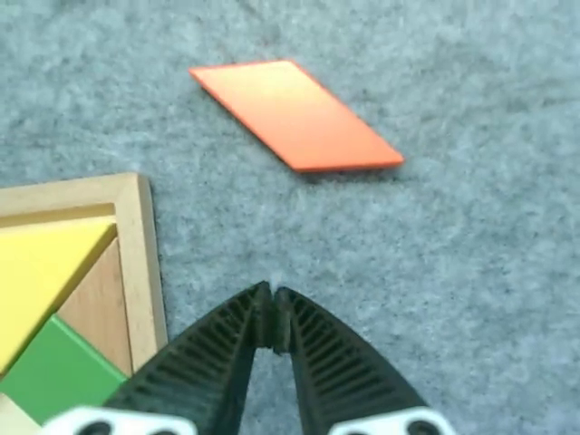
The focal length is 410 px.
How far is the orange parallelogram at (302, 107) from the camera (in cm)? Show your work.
Physical size ≈ 2.6 cm
Endpoints: (268, 147), (321, 86)
Size in pixels = √((321 − 268)² + (147 − 86)²) = 81 px
Distance = focal length × physical size / size in pixels = 410 × 2.6 / 81 = 13.2 cm
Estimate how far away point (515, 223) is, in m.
0.133
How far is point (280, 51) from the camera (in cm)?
14.0
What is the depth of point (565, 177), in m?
0.131
